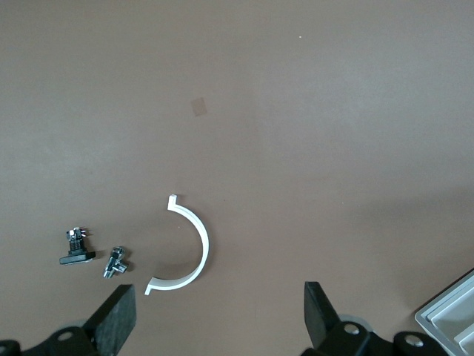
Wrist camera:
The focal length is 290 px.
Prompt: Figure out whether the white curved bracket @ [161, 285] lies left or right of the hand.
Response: left

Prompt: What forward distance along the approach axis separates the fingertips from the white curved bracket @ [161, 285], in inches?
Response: 14 in

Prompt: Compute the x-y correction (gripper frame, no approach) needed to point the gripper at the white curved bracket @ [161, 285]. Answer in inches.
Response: left by 5 in and down by 6 in

